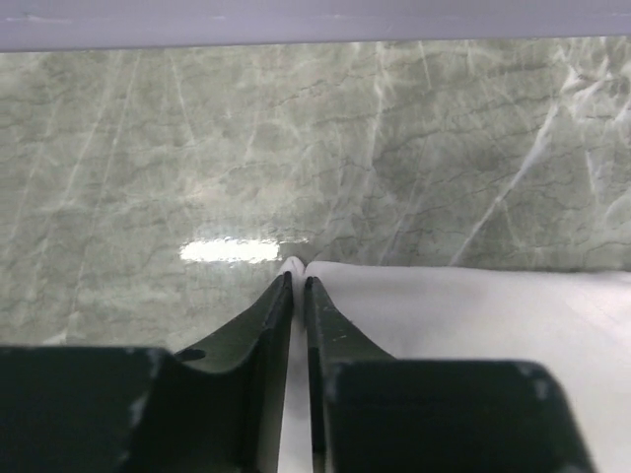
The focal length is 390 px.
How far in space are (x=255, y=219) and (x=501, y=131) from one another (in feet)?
0.340

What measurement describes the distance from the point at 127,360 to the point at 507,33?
0.175m

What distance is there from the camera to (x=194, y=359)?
7.1cm

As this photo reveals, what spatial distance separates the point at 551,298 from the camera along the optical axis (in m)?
0.148

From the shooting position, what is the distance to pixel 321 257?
155mm

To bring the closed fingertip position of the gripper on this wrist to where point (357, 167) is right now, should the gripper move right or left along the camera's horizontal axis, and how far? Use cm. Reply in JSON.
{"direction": "right", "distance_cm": 2.3}

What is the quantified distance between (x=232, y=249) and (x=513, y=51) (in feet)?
0.448

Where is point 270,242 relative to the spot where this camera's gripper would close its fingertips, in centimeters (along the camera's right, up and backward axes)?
(-1.2, 1.6, -0.7)

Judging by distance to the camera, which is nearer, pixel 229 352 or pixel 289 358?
pixel 229 352

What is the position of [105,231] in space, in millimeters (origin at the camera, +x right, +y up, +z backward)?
(-86, 3, -158)

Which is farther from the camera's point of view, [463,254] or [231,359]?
[463,254]

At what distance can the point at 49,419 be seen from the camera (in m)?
0.030

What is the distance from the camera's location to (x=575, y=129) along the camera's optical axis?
5.93 inches

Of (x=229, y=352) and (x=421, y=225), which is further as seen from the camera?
(x=421, y=225)

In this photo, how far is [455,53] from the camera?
0.152m

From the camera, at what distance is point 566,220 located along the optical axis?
152mm

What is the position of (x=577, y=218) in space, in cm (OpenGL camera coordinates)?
(10.4, 0.8, -15.1)

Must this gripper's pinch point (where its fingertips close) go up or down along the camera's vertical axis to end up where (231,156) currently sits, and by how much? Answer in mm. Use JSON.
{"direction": "up", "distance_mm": 51}

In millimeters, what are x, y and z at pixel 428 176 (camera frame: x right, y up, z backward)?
(45, 25, -153)

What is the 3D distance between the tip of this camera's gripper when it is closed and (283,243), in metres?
0.018

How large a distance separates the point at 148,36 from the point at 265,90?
0.053 m

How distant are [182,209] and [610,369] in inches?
7.09

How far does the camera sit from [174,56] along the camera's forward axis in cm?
15.6

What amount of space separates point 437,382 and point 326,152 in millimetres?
131

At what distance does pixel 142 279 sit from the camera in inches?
6.23
